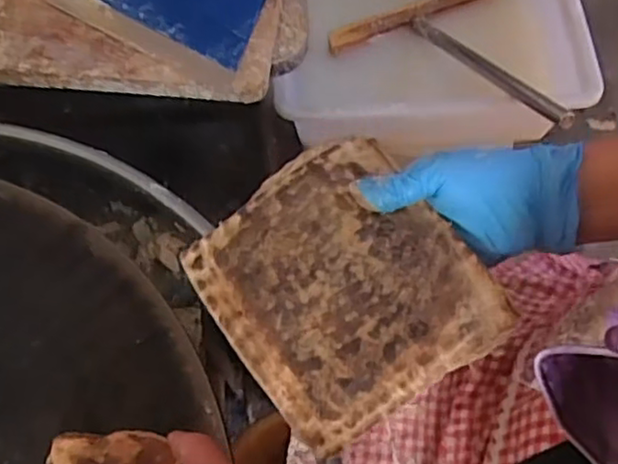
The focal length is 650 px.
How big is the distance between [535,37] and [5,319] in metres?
0.713

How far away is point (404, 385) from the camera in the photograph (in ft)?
1.149

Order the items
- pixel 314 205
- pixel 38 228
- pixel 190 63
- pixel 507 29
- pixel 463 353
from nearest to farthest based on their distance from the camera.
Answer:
pixel 463 353
pixel 314 205
pixel 38 228
pixel 190 63
pixel 507 29

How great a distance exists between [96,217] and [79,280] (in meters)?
0.694

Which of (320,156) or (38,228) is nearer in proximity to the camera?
(320,156)

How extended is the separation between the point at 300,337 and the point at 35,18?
0.427 m

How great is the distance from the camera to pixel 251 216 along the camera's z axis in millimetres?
402

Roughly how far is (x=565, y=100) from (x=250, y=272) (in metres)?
0.482

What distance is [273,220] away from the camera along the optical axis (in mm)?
397

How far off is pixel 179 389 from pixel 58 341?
92 millimetres

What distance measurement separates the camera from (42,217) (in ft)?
1.597

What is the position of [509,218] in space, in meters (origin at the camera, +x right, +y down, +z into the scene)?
(0.116, -0.008, 0.377)

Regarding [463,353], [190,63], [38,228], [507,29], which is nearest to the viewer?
[463,353]

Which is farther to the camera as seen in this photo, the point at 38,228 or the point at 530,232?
the point at 38,228

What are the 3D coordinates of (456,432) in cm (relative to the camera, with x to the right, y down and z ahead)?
(10.3, 14.1, 45.2)

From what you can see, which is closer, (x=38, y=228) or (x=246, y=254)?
(x=246, y=254)

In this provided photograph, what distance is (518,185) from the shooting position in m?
0.372

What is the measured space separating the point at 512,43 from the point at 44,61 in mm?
569

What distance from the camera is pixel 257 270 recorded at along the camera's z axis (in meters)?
0.385

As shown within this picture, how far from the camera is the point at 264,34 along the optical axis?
1.946 feet

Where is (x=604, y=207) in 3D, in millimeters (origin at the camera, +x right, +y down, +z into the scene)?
(170, -14, 374)

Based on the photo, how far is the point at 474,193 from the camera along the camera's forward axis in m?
0.375

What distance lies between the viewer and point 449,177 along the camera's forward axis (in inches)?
14.77
